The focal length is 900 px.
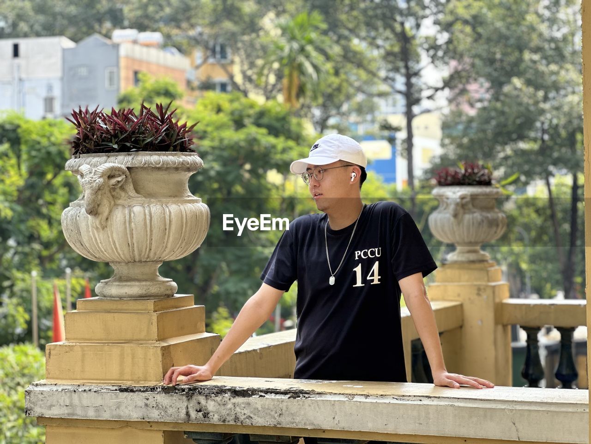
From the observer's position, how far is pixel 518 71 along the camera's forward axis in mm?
38438

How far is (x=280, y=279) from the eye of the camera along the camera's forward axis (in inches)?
128

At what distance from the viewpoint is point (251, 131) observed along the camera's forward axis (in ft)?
102

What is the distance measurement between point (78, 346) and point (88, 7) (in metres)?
46.4

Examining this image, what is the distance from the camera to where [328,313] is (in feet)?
10.3

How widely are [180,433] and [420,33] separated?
41.4m

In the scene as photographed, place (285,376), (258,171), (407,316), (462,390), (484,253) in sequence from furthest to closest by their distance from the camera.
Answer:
1. (258,171)
2. (484,253)
3. (407,316)
4. (285,376)
5. (462,390)

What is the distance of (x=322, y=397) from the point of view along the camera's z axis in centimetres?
274

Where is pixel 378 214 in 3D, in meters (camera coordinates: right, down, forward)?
(0.29, -0.03, 3.13)

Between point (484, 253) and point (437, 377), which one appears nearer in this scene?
point (437, 377)

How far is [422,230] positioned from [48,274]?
14.9 metres

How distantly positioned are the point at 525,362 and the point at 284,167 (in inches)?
1000

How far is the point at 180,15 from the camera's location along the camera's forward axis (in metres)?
45.3

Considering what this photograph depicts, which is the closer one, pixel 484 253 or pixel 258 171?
pixel 484 253

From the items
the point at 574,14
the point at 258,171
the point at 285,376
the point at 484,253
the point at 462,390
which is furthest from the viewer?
the point at 574,14

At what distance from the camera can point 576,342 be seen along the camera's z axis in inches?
958

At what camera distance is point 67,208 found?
3.17 m

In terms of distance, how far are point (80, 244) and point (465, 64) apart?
3988cm

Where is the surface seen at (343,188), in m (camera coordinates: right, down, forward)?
(0.17, -0.12, 3.19)

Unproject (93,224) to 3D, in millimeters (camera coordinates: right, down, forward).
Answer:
(-671, 8, 3014)

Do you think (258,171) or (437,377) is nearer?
(437,377)

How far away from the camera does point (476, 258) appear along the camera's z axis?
21.2 feet

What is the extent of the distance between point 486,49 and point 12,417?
30.8 metres
